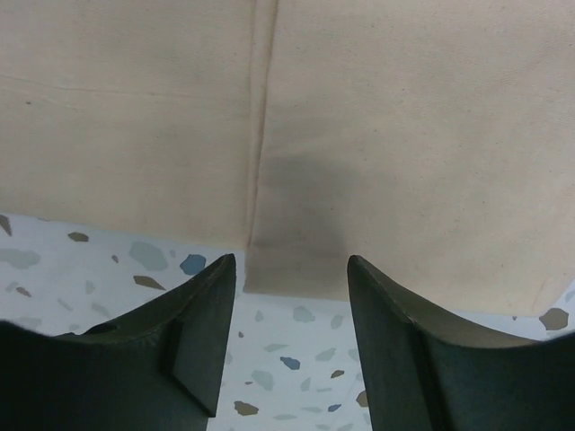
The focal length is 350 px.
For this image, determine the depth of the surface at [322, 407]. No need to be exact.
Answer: 0.25 meters
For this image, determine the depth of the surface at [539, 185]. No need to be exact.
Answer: 0.17 meters
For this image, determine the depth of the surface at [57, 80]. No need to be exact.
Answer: 0.14 meters
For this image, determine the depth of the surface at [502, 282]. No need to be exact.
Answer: 0.19 meters
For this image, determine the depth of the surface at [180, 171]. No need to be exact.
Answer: 0.16 meters
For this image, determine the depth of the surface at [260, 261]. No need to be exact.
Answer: 0.18 meters
